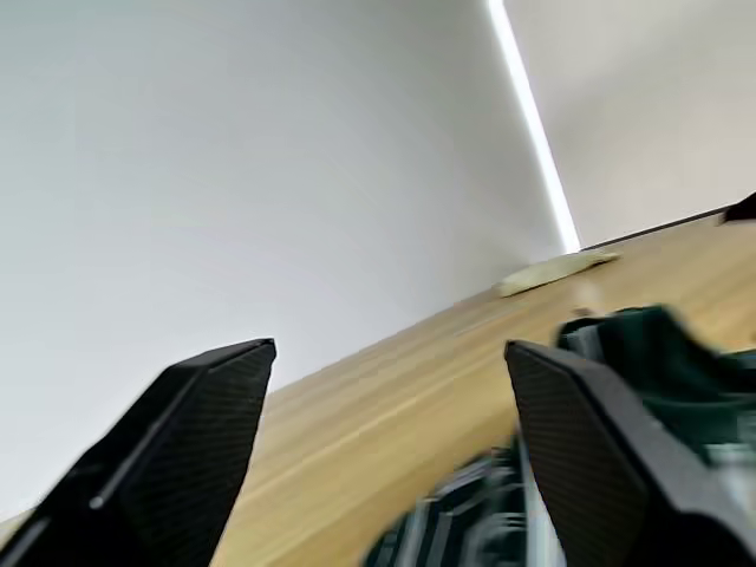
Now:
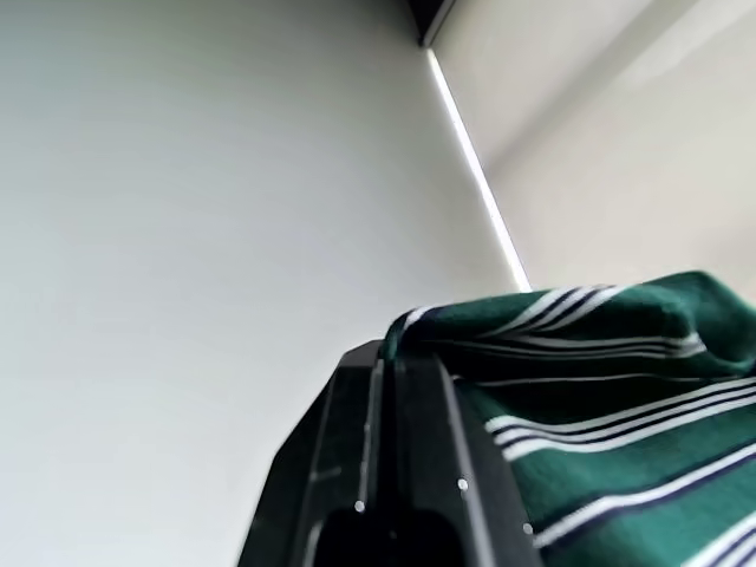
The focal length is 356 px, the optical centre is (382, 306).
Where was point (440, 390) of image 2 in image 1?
on the gripper
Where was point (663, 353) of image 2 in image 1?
on the gripper
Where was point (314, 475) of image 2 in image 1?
on the gripper
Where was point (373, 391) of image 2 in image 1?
on the gripper
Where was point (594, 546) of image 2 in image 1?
on the gripper
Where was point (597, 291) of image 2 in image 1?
moved
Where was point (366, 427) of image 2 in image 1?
on the gripper
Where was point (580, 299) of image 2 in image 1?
moved
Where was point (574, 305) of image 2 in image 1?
moved
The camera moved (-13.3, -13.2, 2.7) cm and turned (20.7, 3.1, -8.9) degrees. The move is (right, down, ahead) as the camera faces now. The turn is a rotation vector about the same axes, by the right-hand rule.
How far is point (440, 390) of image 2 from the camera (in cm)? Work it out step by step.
Same point in image 1: it moves with the camera, so can't triangulate
Estimated depth: about 6.8 cm
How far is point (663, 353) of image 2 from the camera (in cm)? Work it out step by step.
Same point in image 1: it moves with the camera, so can't triangulate
Estimated depth: about 9.6 cm
